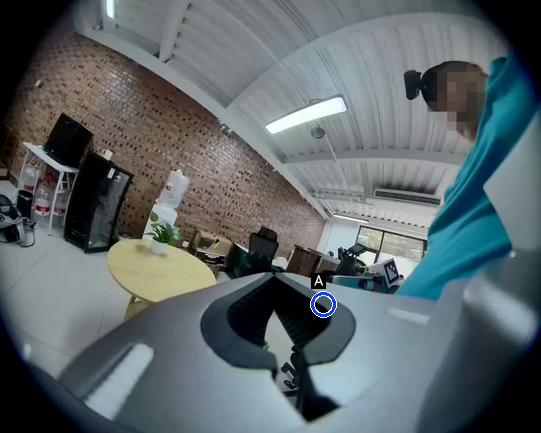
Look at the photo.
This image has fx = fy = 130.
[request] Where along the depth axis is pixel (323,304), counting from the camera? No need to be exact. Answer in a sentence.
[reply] It's 6 cm away.
